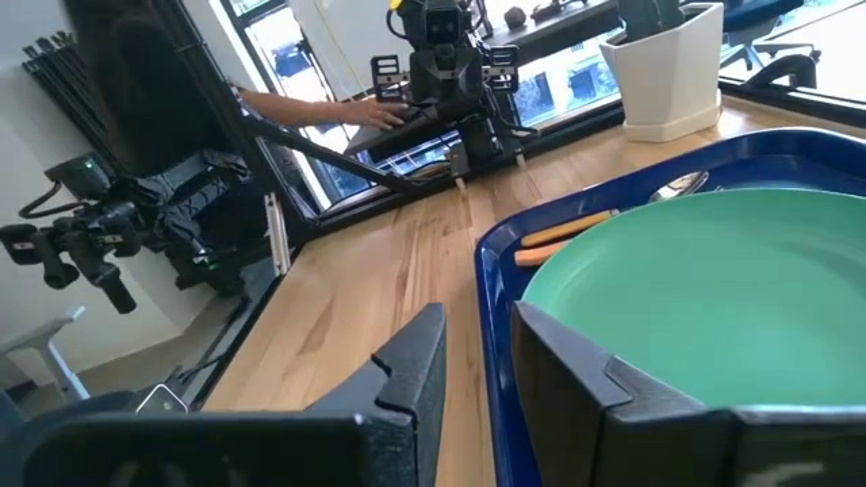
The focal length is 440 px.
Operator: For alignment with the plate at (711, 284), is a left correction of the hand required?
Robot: no
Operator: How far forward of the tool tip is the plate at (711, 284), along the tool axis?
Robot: 20.5 cm
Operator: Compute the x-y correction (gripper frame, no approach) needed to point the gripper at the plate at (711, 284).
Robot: 19.4 cm to the right; 8.9 cm down
